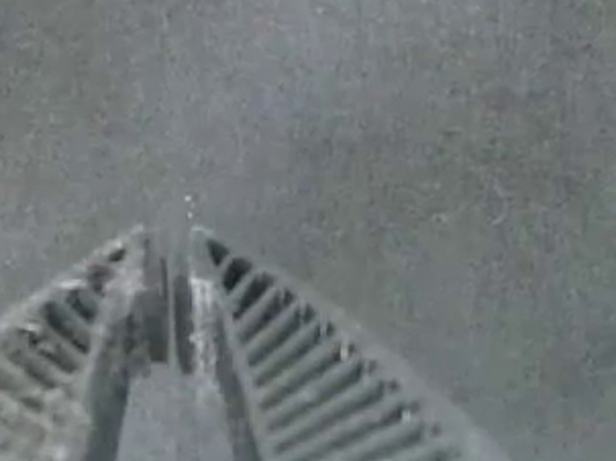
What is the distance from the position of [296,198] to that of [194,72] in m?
0.033

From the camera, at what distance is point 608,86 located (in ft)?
0.678

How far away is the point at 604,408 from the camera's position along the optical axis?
0.205 meters

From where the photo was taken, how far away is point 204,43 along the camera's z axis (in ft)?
0.600

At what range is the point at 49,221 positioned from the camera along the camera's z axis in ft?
0.573

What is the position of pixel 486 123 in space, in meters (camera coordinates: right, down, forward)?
(0.038, -0.023, 0.199)

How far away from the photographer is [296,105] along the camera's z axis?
7.40 inches

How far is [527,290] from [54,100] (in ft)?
0.345

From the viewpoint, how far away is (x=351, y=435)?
0.096m

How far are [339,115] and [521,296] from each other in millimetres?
54

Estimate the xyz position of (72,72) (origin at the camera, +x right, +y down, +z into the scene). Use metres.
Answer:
(-0.046, -0.031, 0.176)

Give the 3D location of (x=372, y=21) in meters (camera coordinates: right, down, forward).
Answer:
(0.014, -0.044, 0.192)

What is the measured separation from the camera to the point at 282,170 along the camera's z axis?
0.187m

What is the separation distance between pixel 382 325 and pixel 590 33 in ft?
0.260

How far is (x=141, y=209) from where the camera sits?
0.179 metres

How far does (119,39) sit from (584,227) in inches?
4.18

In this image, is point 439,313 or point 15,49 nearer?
point 15,49

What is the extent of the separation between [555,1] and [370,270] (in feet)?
0.238

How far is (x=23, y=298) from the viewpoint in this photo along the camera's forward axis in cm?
17.3
